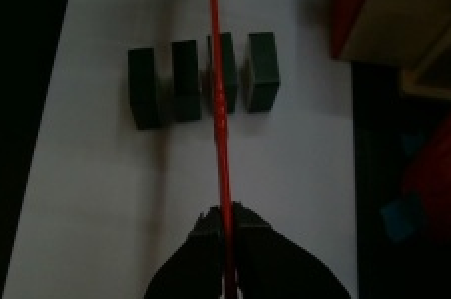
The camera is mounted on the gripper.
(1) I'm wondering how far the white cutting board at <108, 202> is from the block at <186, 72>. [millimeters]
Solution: 103 millimeters
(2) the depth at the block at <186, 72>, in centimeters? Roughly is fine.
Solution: Estimated at 25 centimeters.
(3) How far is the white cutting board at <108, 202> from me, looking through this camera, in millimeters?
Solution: Roughly 260 millimeters from the viewpoint.
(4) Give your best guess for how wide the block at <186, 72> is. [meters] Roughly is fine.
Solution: I'd estimate 0.02 meters.
